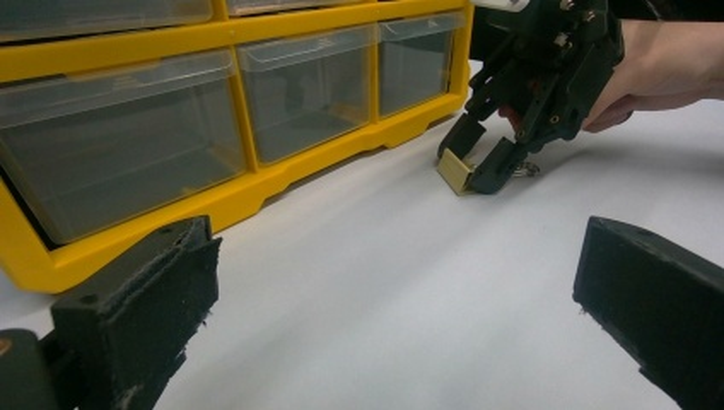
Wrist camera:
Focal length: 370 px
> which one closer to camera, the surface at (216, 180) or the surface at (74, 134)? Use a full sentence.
Comparing how far the surface at (216, 180) and the surface at (74, 134) are from the camera, the nearer is the surface at (74, 134).
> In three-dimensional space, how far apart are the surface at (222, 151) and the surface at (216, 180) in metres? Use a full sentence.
Going straight from the surface at (222, 151) to the surface at (216, 180) covers 0.020 metres.
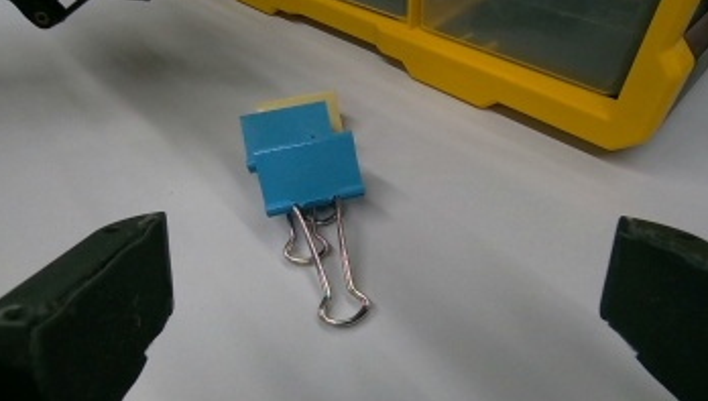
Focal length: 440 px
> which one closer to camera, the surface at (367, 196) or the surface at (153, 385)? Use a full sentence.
Comparing how far the surface at (367, 196) and the surface at (153, 385) are from the camera, the nearer is the surface at (153, 385).
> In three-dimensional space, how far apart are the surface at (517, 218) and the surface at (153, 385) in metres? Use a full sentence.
Going straight from the surface at (517, 218) to the surface at (153, 385) covers 0.152 metres.
